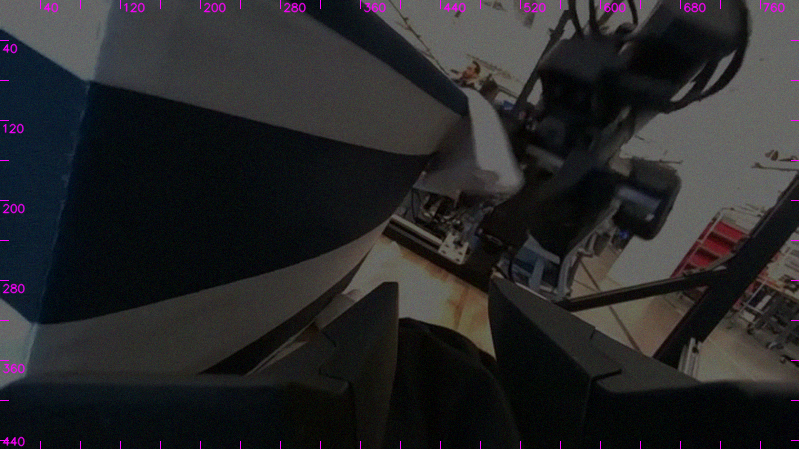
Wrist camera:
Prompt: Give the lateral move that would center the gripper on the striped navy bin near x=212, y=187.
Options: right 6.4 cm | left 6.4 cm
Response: left 6.4 cm

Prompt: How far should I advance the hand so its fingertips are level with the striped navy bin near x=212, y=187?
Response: 1.5 cm

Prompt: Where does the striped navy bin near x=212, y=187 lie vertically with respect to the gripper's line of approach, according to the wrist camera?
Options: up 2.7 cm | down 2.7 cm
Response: up 2.7 cm

